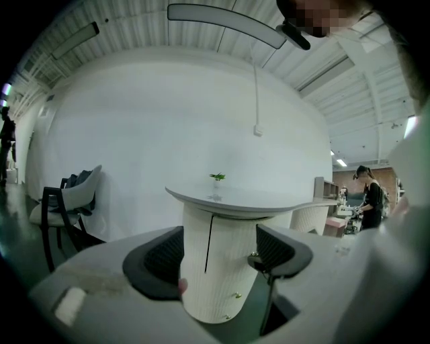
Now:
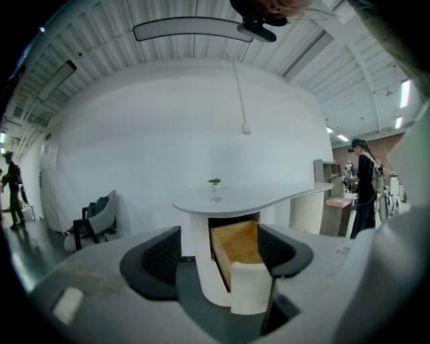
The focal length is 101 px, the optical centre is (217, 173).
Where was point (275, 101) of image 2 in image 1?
[288, 112]
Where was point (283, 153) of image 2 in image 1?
[288, 163]
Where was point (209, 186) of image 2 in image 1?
[210, 181]
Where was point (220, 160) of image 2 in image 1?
[226, 156]
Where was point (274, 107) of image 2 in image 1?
[286, 117]
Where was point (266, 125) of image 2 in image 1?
[277, 132]
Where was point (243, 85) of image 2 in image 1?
[261, 89]
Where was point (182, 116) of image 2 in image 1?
[194, 102]
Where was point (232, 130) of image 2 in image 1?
[244, 129]
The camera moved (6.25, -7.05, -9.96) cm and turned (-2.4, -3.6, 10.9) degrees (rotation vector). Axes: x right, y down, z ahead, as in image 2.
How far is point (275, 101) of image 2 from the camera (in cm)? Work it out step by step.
Same point in image 1: (288, 112)
Lens distortion: too large to triangulate
Estimated depth ≈ 106.5 cm
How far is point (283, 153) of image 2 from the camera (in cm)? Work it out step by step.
Same point in image 1: (288, 163)
Lens distortion: too large to triangulate
Estimated depth ≈ 102.5 cm
